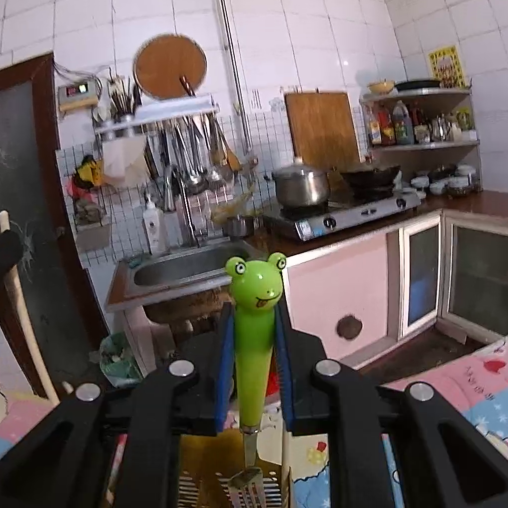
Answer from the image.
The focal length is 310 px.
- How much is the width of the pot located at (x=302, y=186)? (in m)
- 0.23 m
